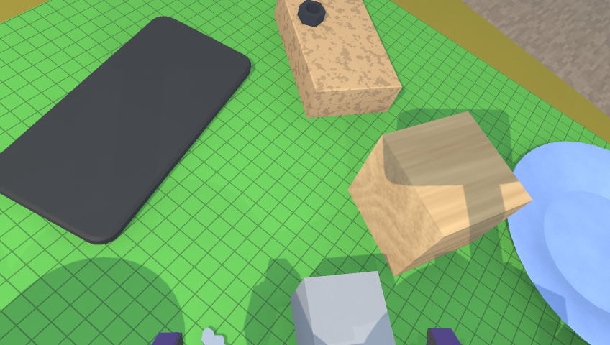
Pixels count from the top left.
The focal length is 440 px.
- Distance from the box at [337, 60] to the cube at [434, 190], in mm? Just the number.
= 120
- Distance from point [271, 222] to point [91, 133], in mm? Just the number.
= 112
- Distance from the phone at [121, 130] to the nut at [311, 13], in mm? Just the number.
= 143
